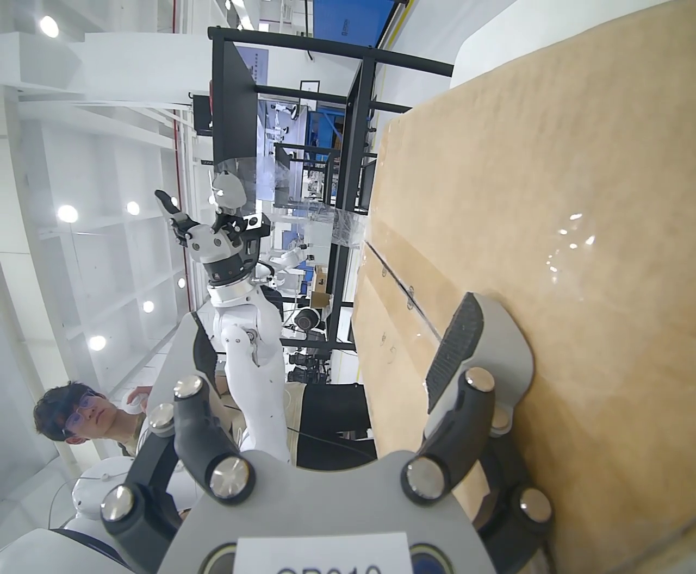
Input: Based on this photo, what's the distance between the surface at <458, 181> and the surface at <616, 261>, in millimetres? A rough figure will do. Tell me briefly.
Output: Estimated: 81 millimeters.
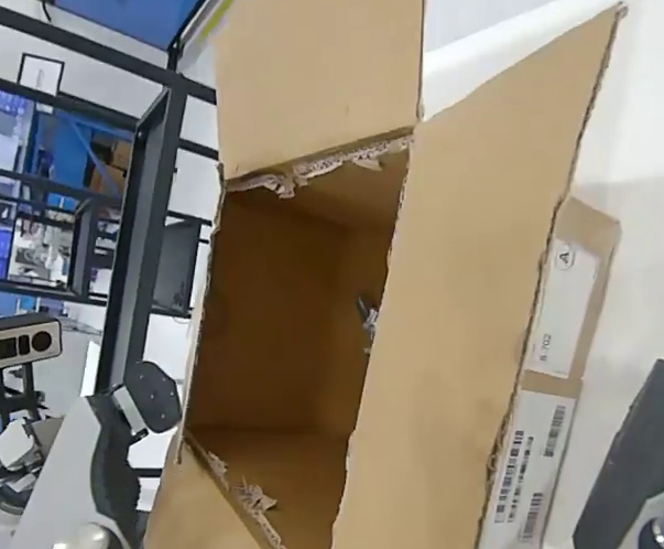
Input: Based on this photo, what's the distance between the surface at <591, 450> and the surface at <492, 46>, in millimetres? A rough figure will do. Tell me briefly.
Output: Estimated: 338 millimeters.
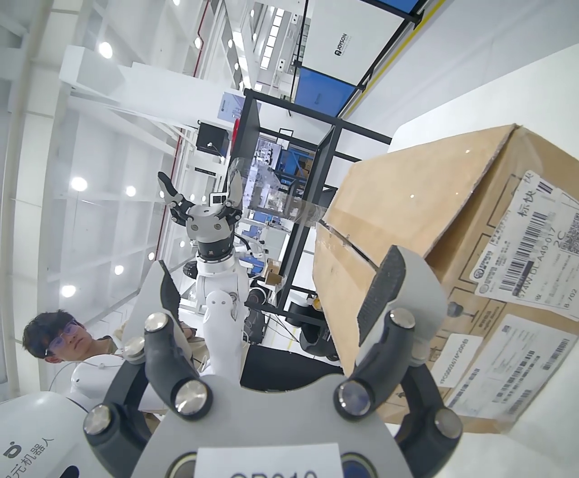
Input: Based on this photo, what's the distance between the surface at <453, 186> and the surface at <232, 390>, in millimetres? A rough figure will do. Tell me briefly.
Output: Estimated: 176 millimeters.
